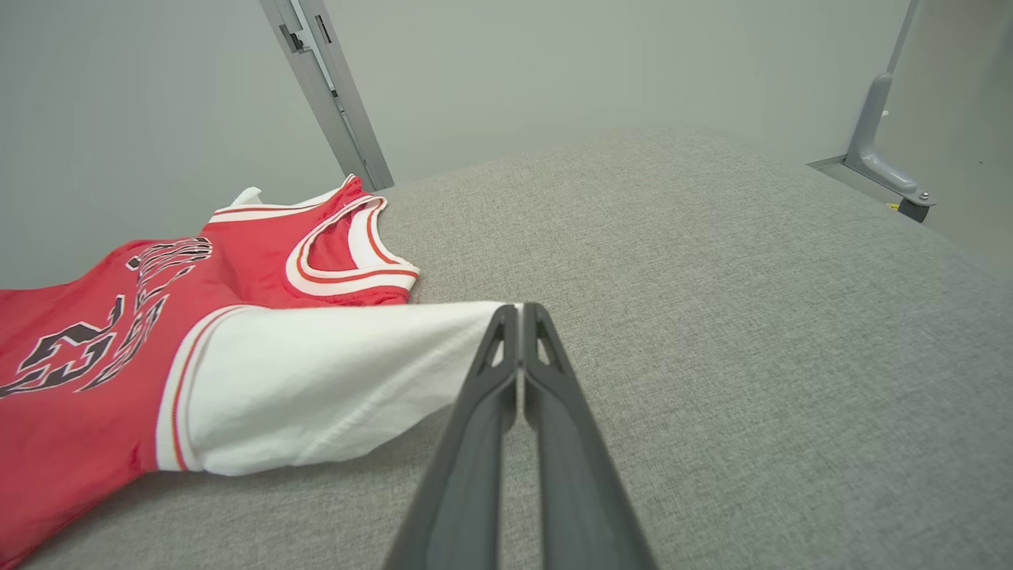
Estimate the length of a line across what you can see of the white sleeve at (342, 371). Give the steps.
Actual size ~ 5.3 cm
Edge pixels: (340, 307), (345, 459)
Apparent size = sqrt((345 - 340)**2 + (459 - 307)**2) = 152 px
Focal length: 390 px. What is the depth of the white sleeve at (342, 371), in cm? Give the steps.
Distance = focal length * actual size / apparent size = 390 * 5.3 / 152 = 13.6 cm
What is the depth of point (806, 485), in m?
0.13
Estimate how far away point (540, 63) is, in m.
0.59
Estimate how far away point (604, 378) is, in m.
0.17
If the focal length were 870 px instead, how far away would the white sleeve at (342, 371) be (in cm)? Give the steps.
Distance = focal length * actual size / apparent size = 870 * 5.3 / 152 = 30.3 cm
